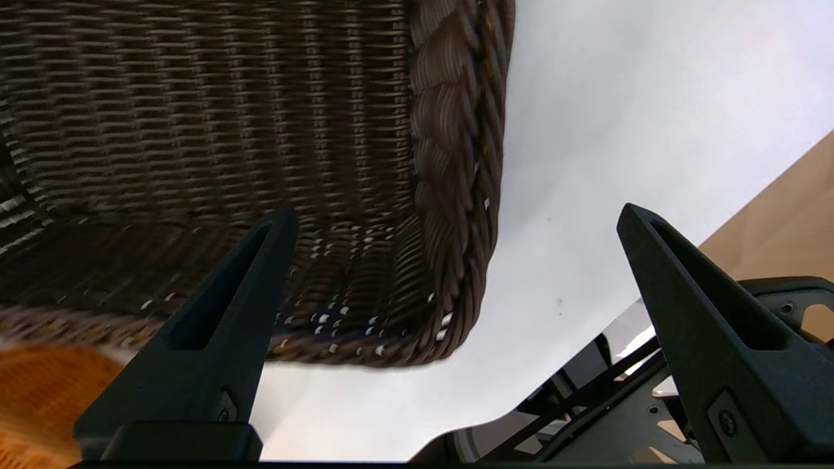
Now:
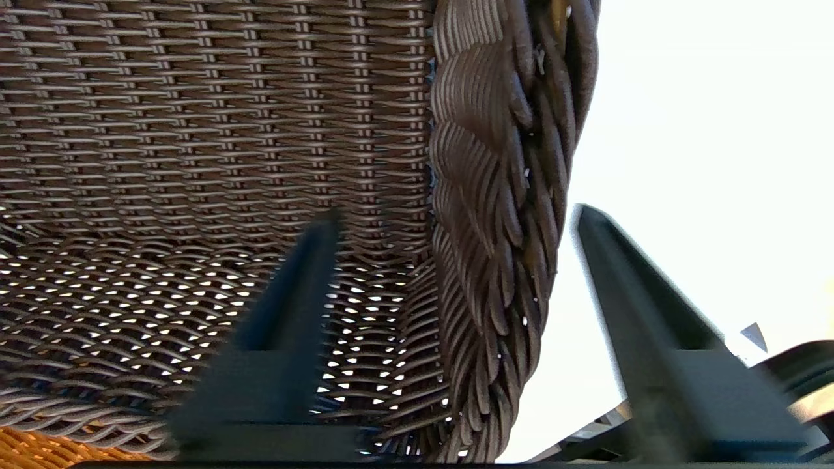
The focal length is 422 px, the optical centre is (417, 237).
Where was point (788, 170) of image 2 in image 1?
[694, 142]
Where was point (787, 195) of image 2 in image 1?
[696, 163]
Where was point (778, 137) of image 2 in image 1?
[683, 115]
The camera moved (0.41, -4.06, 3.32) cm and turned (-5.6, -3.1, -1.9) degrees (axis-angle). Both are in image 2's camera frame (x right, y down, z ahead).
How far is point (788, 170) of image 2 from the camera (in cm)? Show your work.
Match in image 1: (694, 142)
Lens distortion: small
With the camera's turn undone = (694, 142) rotated by (5.6, 3.1, 1.9) degrees = (740, 103)
Disparity in y = 103 − 170 = -67 px
Pixels from centre = 103 − 237 = -134 px
Depth = (focal length × move down − pixels from centre × move ahead) / disparity = (422 × (-4.06) − (-134) × 3.32) / (-67) = (-1713.32 − (-444.88)) / (-67) = -1268.44 / (-67) = 18.9 cm
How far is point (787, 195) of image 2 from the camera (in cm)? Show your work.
Match in image 1: (696, 163)
Lens distortion: small
With the camera's turn undone = (696, 163) rotated by (5.6, 3.1, 1.9) degrees = (740, 126)
Disparity in y = 126 − 195 = -69 px
Pixels from centre = 126 − 237 = -111 px
Depth = (focal length × move down − pixels from centre × move ahead) / disparity = (422 × (-4.06) − (-111) × 3.32) / (-69) = (-1713.32 − (-368.52)) / (-69) = -1344.8 / (-69) = 19.5 cm
